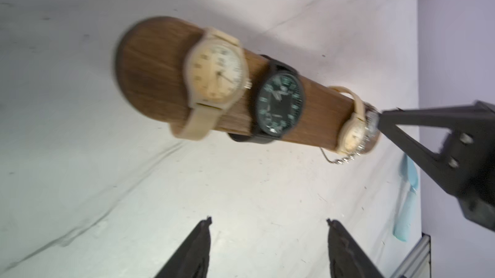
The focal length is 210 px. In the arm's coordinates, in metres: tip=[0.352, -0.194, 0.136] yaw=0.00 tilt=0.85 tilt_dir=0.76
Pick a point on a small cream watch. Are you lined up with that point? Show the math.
Small cream watch: pixel (216, 67)
Going straight down, the gripper lands at: (188, 183)
Gap right in the picture ≈ -0.019 m (measured parallel to the ground, though from here the point appears right of the landing spot)
Gap up in the picture ≈ 0.073 m
Picture right, in the arm's axes = (cos(yaw), sin(yaw)) = (cos(0.00), sin(0.00)) = (1.000, 0.000)
Picture up, in the arm's axes = (-sin(yaw), cos(yaw)) = (0.000, 1.000)
Move = gap right · picture right + gap up · picture up = -0.019 · (1.000, 0.000) + 0.073 · (0.000, 1.000) = (-0.019, 0.073) m
Goal = tip + move = (0.352, -0.194) + (-0.019, 0.073) = (0.333, -0.121) m
Length of the move = √((-0.019)² + 0.073²) = 0.075 m
Lined up (within 0.02 m)? 0.075 ≥ 0.02, so no
